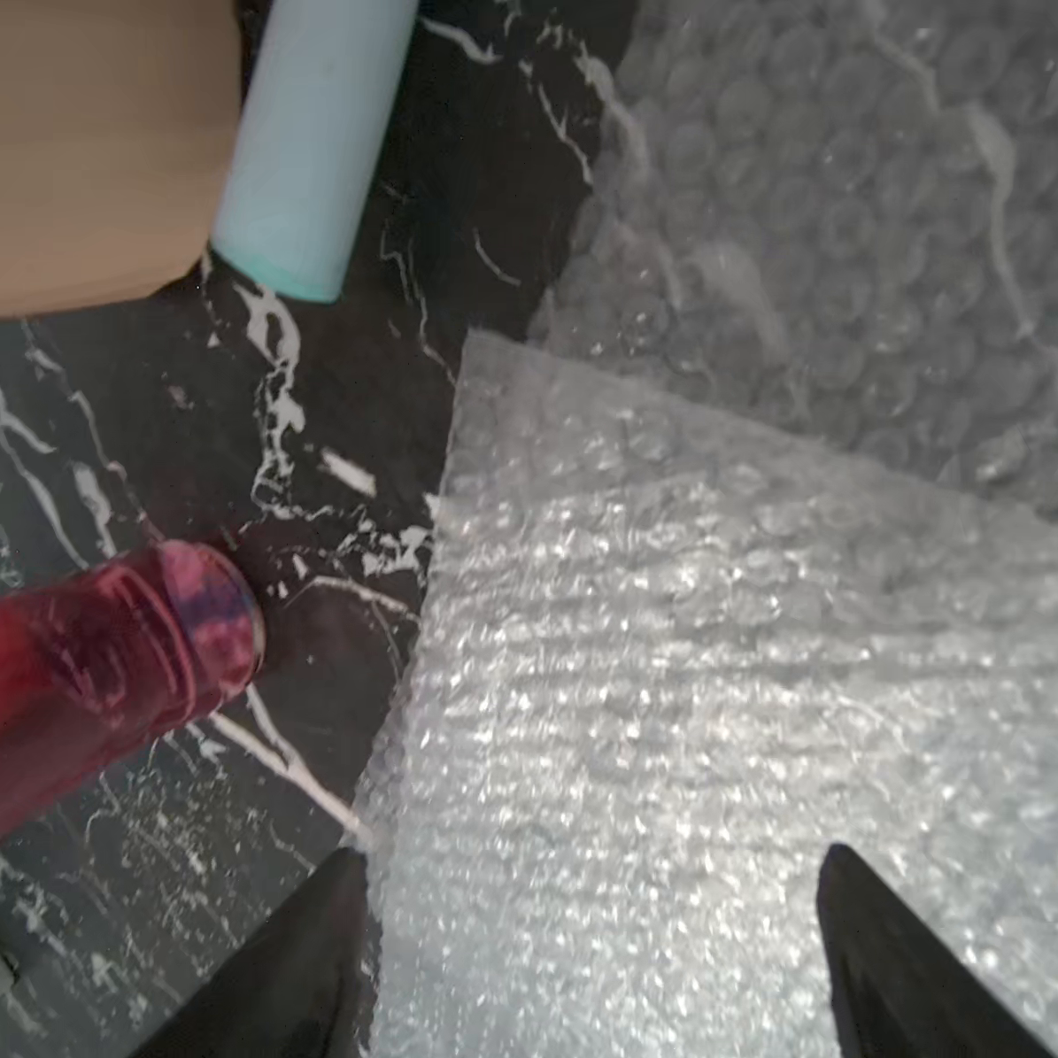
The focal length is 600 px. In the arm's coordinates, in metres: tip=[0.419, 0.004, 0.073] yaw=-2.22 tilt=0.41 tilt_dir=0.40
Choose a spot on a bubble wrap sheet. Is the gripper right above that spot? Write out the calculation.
Bubble wrap sheet: pixel (758, 651)
Going straight down, the gripper lands at: (682, 696)
Gap right in the picture: about 0.017 m
Gap up in the picture: about 0.014 m
Picture right, in the arm's axes = (cos(yaw), sin(yaw)) = (cos(-2.22), sin(-2.22)) = (-0.605, -0.797)
Picture up, in the arm's axes = (-sin(yaw), cos(yaw)) = (0.797, -0.605)
Move = gap right * picture right + gap up * picture up = 0.017 * (-0.605, -0.797) + 0.014 * (0.797, -0.605) = (0.001, -0.022) m
New position = tip + move = (0.419, 0.004) + (0.001, -0.022) = (0.420, -0.018) m
Length of the move = sqrt(0.001^2 + (-0.022)^2) = 0.022 m
Lined up (within 0.02 m)? 0.022 >= 0.02, so no
